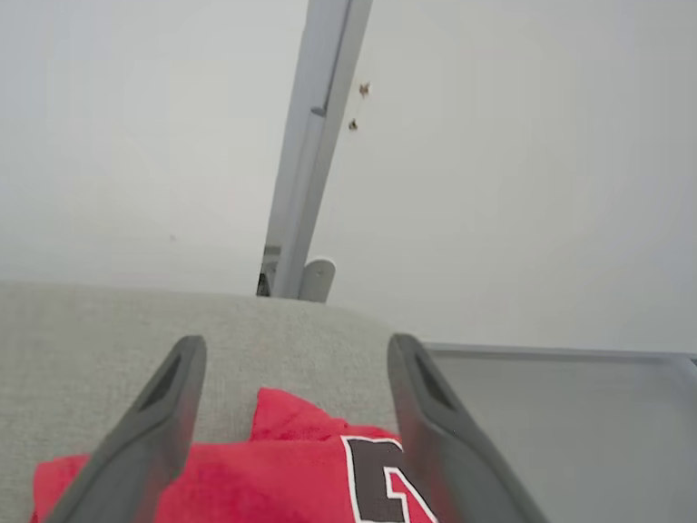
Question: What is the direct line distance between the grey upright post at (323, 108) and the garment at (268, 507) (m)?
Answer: 0.434 metres

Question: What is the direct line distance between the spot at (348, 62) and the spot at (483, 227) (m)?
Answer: 0.347 metres

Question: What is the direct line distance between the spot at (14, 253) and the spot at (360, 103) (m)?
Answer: 0.419 metres

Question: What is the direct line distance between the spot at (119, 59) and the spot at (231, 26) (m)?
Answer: 0.101 metres

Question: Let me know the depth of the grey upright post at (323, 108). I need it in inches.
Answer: 20.7 inches

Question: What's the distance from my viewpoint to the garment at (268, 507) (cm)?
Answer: 21.1 centimetres

